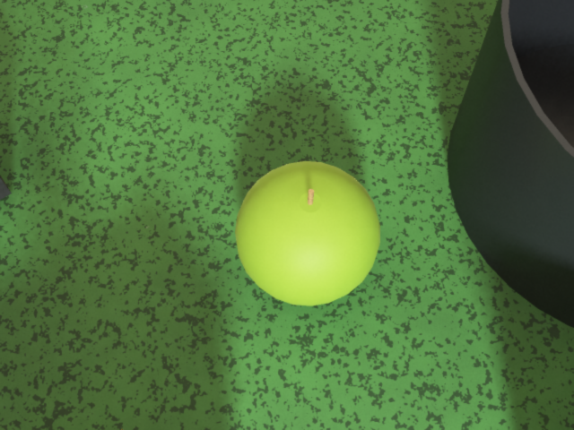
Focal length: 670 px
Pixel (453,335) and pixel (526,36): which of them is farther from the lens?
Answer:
It would be pixel (526,36).
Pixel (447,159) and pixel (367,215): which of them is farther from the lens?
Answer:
It would be pixel (447,159).
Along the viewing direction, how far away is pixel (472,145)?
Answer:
Roughly 329mm.
